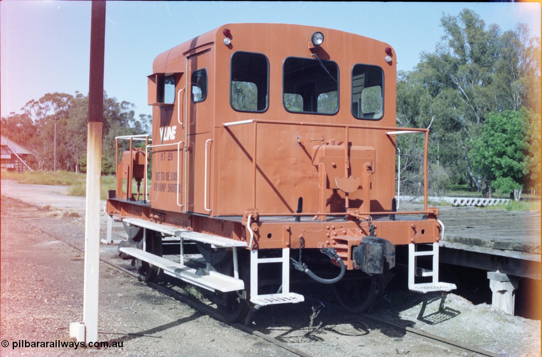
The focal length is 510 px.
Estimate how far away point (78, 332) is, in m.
5.297
